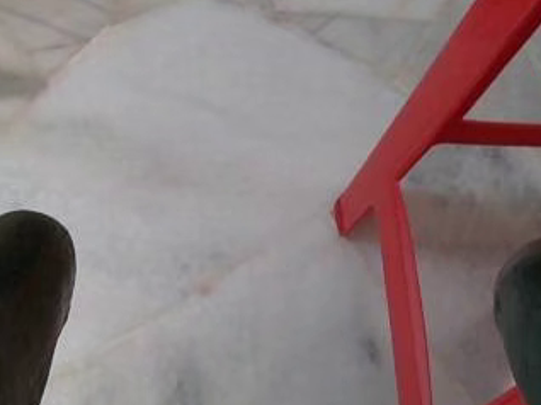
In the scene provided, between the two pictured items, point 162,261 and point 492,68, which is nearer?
point 492,68

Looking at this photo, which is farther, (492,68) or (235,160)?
(235,160)

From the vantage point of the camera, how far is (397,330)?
1.666 ft

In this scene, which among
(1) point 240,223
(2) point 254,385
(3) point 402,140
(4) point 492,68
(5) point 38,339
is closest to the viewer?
(5) point 38,339

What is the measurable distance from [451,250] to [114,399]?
34.3cm

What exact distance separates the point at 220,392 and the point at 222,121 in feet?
0.92

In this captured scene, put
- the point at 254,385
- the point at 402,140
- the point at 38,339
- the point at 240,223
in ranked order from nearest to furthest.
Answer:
the point at 38,339, the point at 402,140, the point at 254,385, the point at 240,223

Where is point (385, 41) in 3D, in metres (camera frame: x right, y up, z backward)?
(0.129, 0.180, -0.790)

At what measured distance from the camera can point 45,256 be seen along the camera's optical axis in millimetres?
90

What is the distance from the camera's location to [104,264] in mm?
623

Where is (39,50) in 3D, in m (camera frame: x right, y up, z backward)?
(-0.251, 0.165, -0.739)

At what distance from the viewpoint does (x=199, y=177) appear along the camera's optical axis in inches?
26.68

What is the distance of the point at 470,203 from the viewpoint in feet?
2.28

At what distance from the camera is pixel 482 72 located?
0.40 meters

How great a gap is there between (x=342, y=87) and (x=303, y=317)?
0.27 m

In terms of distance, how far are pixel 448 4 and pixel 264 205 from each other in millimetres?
356

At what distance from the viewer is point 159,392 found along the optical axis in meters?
0.57

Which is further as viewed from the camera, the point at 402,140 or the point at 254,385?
the point at 254,385

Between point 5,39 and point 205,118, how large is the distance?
241 millimetres

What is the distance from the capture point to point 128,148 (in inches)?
27.02

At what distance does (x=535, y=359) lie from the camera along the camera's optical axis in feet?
0.30

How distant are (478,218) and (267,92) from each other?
0.828 ft

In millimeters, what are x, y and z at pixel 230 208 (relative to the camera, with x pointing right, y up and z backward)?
(-39, -7, -664)
